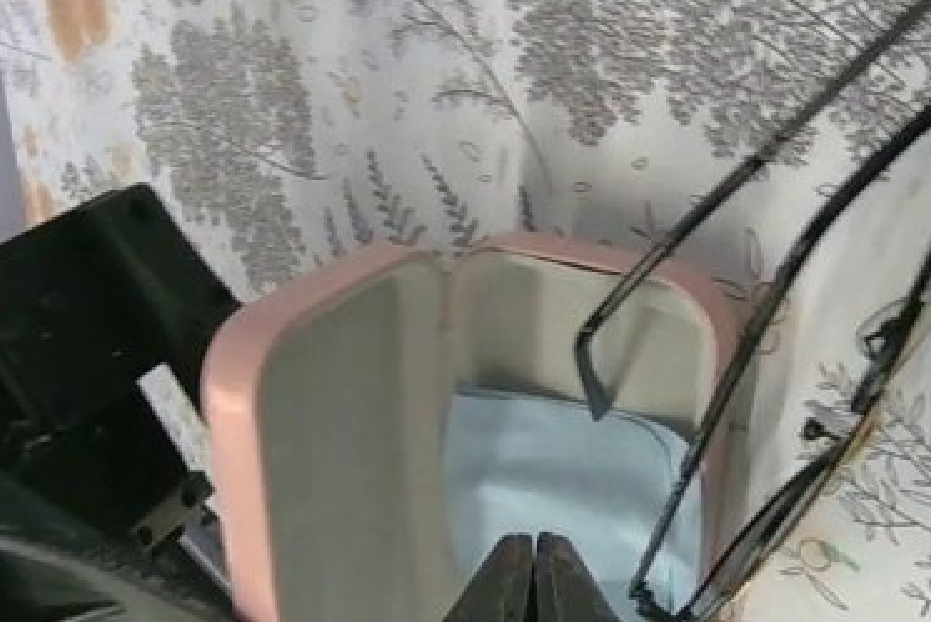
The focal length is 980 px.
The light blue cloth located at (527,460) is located 0.105 m from the end effector's fingertips.
